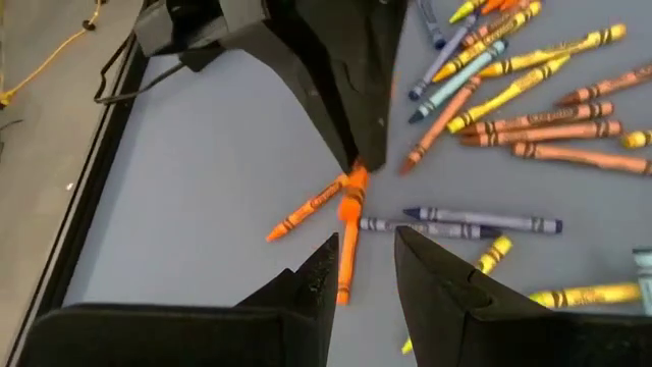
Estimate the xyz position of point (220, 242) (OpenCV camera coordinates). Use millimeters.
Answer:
(-90, 45, 272)

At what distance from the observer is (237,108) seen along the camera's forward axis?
1.035ft

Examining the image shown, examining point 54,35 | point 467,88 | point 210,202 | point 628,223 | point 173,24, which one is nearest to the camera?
point 173,24

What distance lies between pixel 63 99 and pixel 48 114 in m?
0.13

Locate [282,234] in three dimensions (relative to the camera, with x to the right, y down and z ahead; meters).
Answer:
(-0.036, 0.037, 0.254)

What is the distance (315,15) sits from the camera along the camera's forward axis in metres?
0.12

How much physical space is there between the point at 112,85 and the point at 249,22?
0.33m

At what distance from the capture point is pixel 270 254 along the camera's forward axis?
254 millimetres

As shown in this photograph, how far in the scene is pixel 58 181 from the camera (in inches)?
66.79

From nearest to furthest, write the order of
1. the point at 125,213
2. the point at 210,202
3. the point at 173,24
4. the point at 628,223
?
the point at 173,24, the point at 628,223, the point at 210,202, the point at 125,213

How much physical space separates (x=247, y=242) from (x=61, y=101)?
91.07 inches

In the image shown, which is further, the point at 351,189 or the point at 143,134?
the point at 143,134

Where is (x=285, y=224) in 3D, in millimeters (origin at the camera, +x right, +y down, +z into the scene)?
(-33, 29, 250)

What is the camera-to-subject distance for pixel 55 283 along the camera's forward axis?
307 mm

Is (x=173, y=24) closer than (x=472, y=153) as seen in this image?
Yes

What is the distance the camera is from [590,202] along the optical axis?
0.635ft

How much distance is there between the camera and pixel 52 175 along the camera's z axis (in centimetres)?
172.7

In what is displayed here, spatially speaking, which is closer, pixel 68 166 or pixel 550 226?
pixel 550 226

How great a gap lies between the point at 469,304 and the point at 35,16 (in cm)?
350.5

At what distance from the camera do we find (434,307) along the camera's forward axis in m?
0.07

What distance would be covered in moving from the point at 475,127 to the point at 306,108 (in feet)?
0.45

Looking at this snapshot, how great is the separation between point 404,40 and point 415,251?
240mm

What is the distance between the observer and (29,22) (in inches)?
96.23
